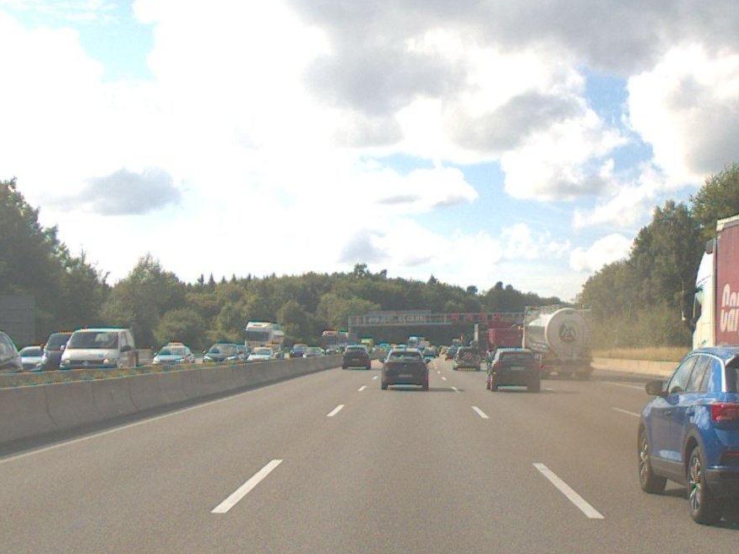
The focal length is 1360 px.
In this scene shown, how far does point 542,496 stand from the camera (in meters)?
14.0

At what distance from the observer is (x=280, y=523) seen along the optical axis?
38.6ft

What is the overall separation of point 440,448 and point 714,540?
32.2 ft

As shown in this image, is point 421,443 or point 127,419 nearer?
point 421,443

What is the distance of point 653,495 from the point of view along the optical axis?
1385cm

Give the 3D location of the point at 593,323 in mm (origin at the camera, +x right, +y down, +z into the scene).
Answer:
(10954, 2155, 66273)

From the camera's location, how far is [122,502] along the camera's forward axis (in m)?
13.3

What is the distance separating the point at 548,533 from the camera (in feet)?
36.6

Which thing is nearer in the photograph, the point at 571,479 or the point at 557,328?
the point at 571,479

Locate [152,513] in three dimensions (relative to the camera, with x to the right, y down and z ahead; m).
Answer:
(-1.99, 2.06, 12.54)

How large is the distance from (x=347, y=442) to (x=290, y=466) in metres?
4.35

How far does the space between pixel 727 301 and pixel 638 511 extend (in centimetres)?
1589

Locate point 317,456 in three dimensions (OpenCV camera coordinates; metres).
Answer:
(-0.72, 2.37, 18.87)

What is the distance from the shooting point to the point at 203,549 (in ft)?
33.7

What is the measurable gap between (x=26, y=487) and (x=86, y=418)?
11279mm

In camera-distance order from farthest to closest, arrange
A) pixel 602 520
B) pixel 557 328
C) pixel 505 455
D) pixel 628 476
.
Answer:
pixel 557 328 > pixel 505 455 > pixel 628 476 > pixel 602 520

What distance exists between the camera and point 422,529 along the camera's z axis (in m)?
11.4

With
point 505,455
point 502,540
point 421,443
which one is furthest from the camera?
point 421,443

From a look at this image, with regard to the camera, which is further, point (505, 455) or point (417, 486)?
point (505, 455)

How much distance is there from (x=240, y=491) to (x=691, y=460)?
474cm

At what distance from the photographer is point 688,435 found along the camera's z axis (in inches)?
495

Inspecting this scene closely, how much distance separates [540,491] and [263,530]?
4191mm

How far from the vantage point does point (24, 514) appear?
40.7 ft
